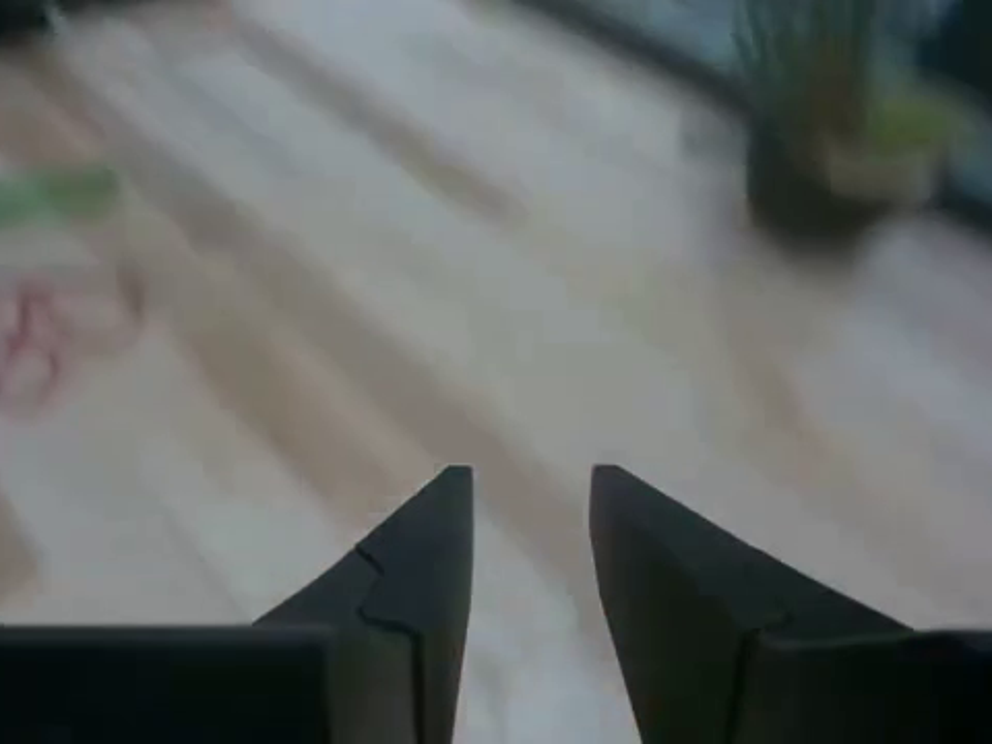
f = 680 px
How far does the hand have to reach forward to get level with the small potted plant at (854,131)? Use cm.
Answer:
Roughly 26.3 cm.
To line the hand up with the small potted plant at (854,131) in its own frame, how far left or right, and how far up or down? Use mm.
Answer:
182 mm to the right and 53 mm up.
